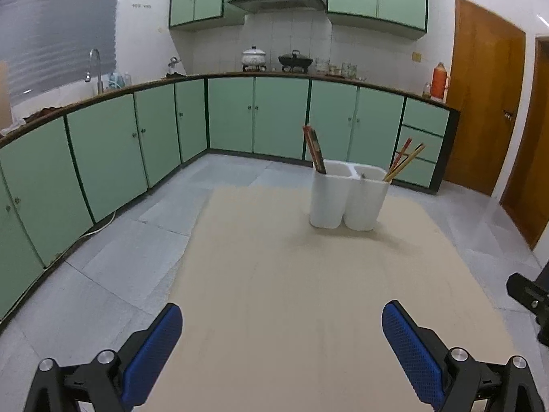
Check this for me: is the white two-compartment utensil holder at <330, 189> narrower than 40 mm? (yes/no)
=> no
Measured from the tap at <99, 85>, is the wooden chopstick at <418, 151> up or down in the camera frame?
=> down
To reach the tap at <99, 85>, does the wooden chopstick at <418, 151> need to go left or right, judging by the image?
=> left
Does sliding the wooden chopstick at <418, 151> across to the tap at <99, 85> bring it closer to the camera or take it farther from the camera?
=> farther
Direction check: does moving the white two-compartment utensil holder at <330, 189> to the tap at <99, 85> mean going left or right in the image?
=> left
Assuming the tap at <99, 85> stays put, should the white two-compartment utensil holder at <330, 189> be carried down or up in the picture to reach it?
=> up
